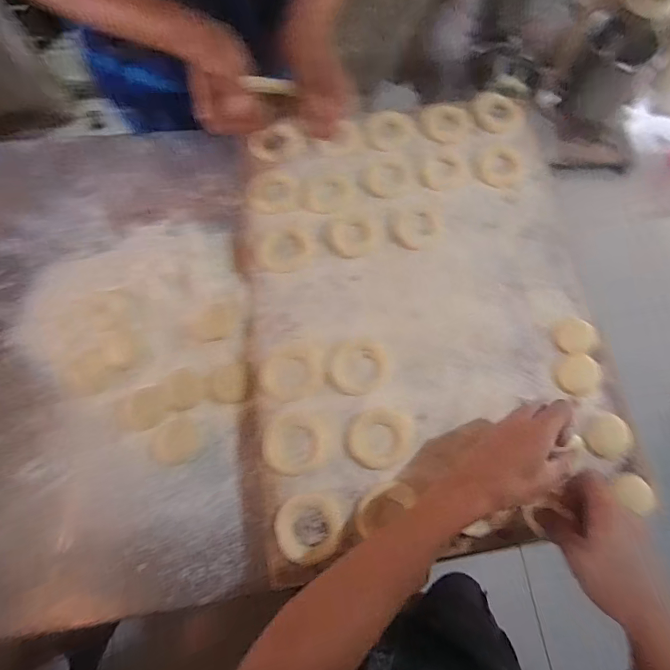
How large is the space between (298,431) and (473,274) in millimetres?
285

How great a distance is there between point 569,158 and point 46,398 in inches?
78.25

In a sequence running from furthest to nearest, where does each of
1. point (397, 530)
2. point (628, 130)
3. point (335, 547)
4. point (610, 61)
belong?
point (628, 130), point (610, 61), point (335, 547), point (397, 530)

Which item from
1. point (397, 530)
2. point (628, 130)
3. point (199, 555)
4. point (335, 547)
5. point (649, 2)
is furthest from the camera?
point (628, 130)

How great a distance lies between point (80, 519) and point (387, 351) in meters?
0.381

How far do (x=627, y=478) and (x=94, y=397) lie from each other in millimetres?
610

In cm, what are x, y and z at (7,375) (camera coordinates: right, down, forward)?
(-38.5, 5.0, 56.6)

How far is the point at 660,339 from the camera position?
4.629 feet

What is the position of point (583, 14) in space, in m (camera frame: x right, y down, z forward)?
(0.853, -1.095, 1.378)

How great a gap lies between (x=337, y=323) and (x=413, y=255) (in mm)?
131

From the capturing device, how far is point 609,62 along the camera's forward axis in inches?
54.53

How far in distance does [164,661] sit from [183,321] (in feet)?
4.125

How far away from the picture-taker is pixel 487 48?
1.440 meters

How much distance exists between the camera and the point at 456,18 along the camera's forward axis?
1446 millimetres

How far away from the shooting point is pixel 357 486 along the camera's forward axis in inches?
17.76

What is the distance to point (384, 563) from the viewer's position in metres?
0.354

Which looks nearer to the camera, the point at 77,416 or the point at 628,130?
the point at 77,416

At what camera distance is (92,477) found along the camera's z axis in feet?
1.677

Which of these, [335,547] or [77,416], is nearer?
[335,547]

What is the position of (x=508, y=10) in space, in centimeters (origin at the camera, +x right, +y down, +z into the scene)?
(52.9, -98.0, 124.7)

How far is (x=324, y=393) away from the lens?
0.484 metres

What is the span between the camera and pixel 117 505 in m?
0.498

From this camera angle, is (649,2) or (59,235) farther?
(649,2)
